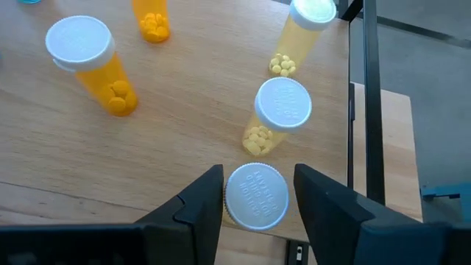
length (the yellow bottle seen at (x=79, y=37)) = 0.06m
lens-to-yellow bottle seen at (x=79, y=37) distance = 0.11m
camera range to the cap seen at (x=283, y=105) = 0.11m
